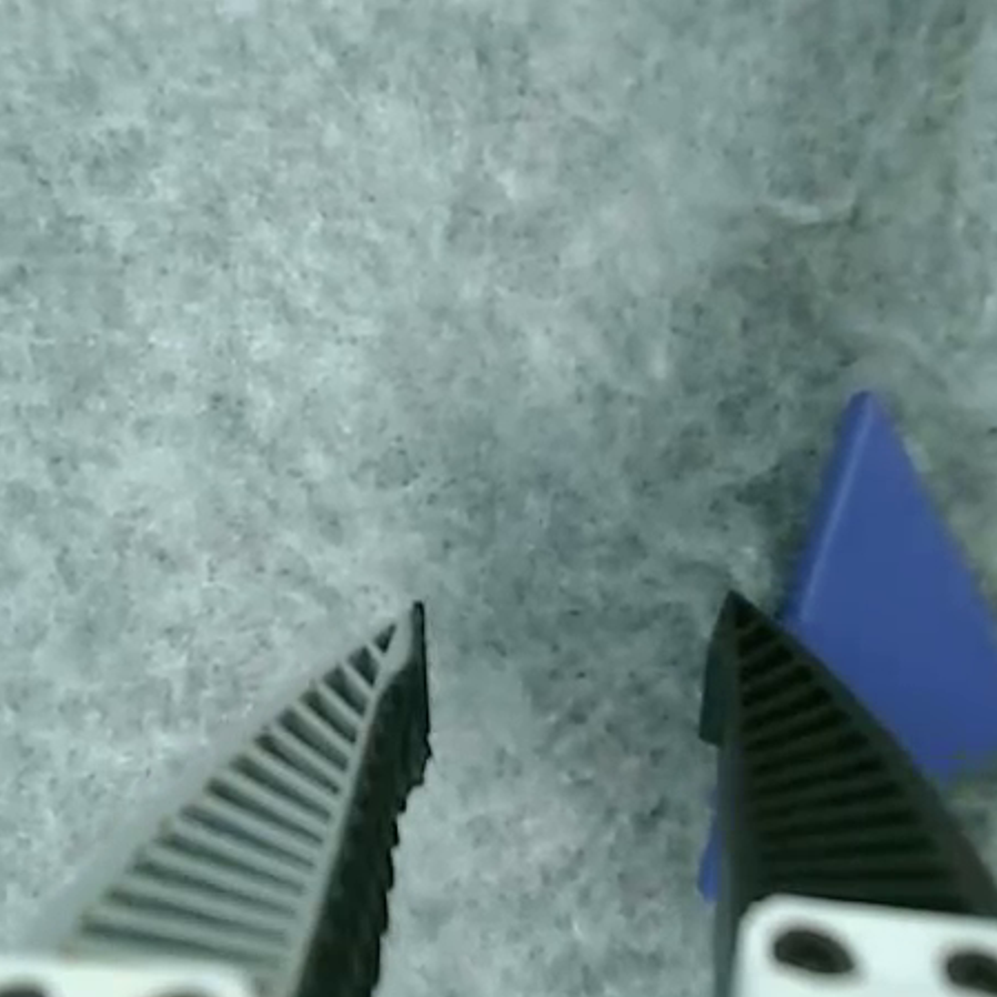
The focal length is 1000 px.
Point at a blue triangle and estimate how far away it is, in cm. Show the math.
Pixel: (887, 605)
Edge pixels: (822, 493), (970, 769)
Size in the image = √((970 − 822)² + (769 − 493)²) = 313 px
True size ≈ 3.9 cm
Depth = focal length × true size / size in the image = 1000 × 3.9 / 313 = 12.5 cm
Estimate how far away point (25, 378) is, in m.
0.140
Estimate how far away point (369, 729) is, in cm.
10.3
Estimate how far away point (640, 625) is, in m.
0.137
